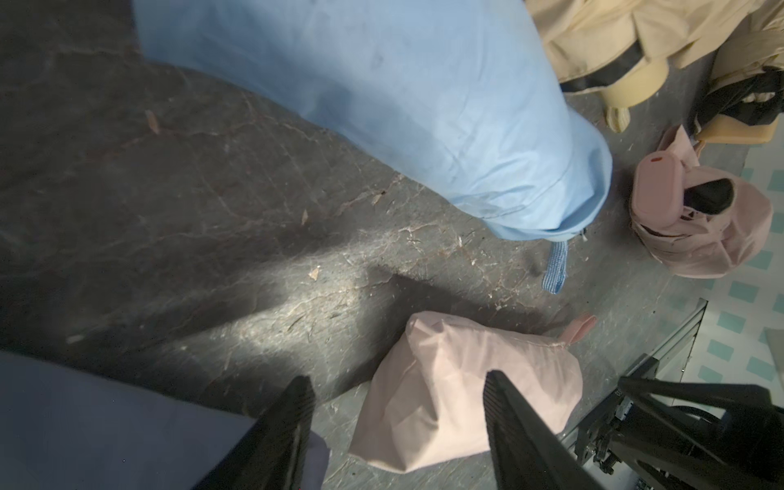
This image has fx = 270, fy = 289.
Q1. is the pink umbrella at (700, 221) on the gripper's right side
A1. yes

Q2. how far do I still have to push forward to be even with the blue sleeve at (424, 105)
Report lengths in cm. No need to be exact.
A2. 2 cm

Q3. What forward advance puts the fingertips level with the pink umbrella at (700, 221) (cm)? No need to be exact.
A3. 13 cm

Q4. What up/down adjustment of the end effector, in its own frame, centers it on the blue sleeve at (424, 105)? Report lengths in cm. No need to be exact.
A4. 8 cm up

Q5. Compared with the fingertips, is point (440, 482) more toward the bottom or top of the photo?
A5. bottom

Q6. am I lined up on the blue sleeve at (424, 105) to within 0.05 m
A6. no

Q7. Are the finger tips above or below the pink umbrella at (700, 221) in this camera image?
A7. below

